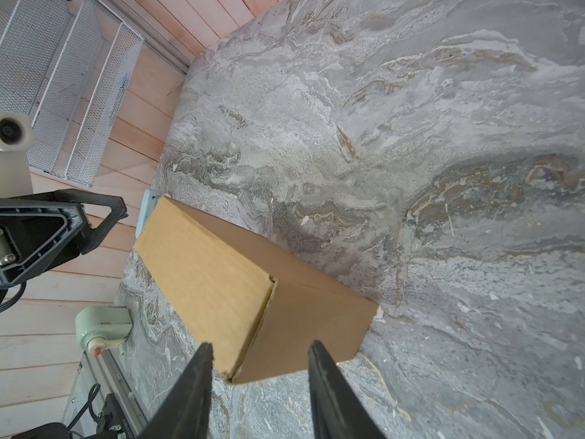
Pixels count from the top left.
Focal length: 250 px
**What's the depth of the point at column 186, row 218 in this frame?
[1] 17 centimeters
[2] 9 centimeters
[3] 5 centimeters**
1

**Q: distance between the point at column 210, row 113 and the point at column 186, row 218?
[1] 42 centimeters
[2] 8 centimeters
[3] 24 centimeters
[4] 14 centimeters**
1

**hey which is further back, the point at column 31, row 92 or the point at column 122, row 132
[1] the point at column 31, row 92
[2] the point at column 122, row 132**
2

**I need to know: is the point at column 142, row 39 nearer the camera than the point at column 389, row 392 is?
[1] No
[2] Yes**
1

